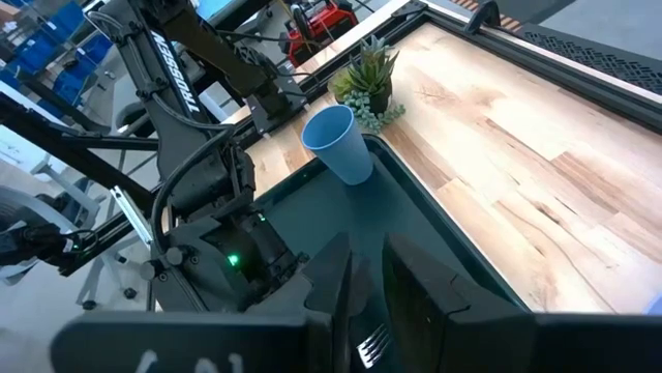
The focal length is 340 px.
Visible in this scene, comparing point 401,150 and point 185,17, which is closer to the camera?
point 185,17

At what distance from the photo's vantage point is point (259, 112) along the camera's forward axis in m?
0.779

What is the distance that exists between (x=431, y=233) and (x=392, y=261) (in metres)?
0.351

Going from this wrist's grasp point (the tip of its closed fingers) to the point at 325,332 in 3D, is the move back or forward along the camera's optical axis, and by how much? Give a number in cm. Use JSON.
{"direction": "back", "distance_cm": 6.3}

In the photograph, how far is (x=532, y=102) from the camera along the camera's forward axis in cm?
46.6

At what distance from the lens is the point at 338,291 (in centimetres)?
6.6

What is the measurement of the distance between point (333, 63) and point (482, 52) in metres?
0.321

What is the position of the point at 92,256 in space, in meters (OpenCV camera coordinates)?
(-0.565, 0.164, 0.780)

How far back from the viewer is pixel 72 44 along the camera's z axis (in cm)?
382.6

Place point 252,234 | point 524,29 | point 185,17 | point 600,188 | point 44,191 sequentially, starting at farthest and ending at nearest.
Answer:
point 44,191 > point 524,29 > point 185,17 > point 600,188 > point 252,234

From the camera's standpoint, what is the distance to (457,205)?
42.8cm

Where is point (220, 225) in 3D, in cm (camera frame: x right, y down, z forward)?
(-8.6, 3.0, 25.6)

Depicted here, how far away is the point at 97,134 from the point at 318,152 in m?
0.486

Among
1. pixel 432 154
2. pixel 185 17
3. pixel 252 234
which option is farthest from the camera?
pixel 432 154

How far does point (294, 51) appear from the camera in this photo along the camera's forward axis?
2.161 meters

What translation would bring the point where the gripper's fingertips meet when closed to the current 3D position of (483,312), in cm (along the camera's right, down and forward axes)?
(1.6, 0.4, -5.1)

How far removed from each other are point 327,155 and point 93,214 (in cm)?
186.6

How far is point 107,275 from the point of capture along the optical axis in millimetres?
2133

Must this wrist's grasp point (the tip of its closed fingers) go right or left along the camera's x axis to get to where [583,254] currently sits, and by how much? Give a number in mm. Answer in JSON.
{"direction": "right", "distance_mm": 239}

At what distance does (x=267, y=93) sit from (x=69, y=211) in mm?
1646

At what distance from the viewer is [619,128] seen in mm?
387

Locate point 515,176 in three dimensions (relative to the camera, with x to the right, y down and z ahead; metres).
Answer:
(0.226, -0.012, 0.414)

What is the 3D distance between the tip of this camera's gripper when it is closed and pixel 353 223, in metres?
0.382

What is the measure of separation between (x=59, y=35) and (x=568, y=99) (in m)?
4.972

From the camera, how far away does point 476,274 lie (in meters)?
0.361

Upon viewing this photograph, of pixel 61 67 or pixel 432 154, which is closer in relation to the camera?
pixel 432 154

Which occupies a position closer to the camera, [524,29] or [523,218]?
[523,218]
